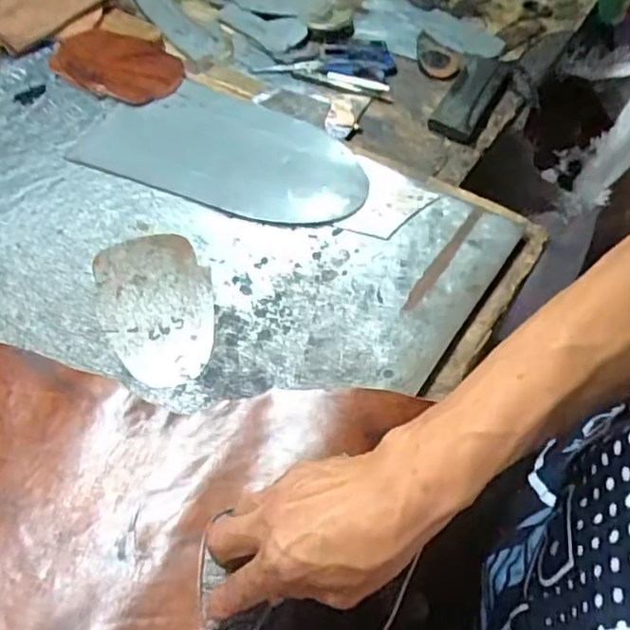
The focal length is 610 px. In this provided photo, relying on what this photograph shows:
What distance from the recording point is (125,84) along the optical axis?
0.694 metres

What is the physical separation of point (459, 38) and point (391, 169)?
0.349 m

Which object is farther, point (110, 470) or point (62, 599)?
point (110, 470)

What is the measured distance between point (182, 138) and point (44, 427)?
0.334 metres

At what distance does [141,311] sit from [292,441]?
7.04 inches

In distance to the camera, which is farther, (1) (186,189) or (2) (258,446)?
(1) (186,189)

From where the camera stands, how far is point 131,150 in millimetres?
634

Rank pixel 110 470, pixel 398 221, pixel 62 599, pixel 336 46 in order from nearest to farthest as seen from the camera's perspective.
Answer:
pixel 62 599, pixel 110 470, pixel 398 221, pixel 336 46

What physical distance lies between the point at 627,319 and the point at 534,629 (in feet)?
0.656

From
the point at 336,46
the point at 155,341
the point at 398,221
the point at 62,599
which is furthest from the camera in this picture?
the point at 336,46

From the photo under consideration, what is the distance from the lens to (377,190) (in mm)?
603

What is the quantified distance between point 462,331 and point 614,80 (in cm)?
78.7

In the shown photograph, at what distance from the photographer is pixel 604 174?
39.48 inches

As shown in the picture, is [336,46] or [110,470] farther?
[336,46]

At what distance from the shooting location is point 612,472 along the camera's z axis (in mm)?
327

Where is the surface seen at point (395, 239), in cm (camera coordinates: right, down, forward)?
(7.5, -7.1, 57.0)

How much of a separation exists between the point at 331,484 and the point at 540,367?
0.134 meters

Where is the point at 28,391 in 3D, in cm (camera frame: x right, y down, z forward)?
(-22.5, 6.0, 47.9)

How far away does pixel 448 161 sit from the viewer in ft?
2.234

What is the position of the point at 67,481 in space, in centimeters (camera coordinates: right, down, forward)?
(-17.7, 11.9, 43.7)

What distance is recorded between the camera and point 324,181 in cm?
61.3

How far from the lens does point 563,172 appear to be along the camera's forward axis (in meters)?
1.111

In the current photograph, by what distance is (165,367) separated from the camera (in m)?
0.496
